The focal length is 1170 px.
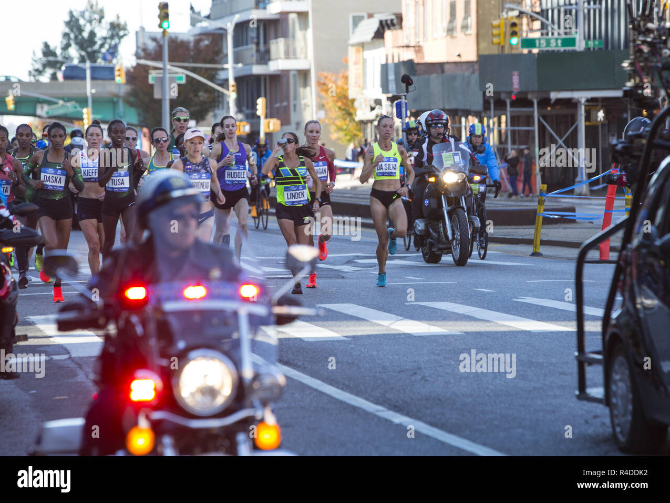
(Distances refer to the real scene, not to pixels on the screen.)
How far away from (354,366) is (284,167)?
19.1 feet

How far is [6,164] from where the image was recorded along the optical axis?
15921 millimetres

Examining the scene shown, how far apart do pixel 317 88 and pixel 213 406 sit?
227ft

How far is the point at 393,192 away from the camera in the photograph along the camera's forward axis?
49.0 feet

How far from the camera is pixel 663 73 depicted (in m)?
6.97

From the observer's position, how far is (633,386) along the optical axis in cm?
602

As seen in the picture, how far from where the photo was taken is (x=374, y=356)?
383 inches

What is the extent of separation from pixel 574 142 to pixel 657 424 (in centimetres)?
3617

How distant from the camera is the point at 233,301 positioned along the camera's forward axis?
483cm

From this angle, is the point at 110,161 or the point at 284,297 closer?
the point at 284,297

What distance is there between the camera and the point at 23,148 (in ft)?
54.6

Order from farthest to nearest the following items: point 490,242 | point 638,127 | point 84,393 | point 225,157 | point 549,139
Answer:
point 549,139
point 490,242
point 225,157
point 638,127
point 84,393

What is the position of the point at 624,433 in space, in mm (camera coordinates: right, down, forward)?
(1538, 969, 6226)

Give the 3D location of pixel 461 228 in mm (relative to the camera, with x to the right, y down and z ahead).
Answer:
(1838, -332, 16972)

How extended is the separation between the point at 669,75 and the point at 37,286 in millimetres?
10967

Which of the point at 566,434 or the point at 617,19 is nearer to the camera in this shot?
the point at 566,434

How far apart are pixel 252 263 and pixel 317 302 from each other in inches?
308

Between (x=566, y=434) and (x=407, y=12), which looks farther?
(x=407, y=12)

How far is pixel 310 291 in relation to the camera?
572 inches

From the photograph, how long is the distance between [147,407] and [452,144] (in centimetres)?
1368

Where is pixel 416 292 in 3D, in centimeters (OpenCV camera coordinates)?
(100, 50, 1424)

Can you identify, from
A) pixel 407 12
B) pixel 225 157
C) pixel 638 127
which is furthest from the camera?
pixel 407 12

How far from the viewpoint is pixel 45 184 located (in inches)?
552
